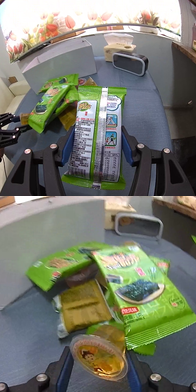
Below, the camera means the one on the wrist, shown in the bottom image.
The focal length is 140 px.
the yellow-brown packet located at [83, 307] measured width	6.2 cm
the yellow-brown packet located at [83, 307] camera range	18.2 cm
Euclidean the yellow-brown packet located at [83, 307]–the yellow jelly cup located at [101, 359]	9.1 cm
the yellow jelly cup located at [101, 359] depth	10.3 cm
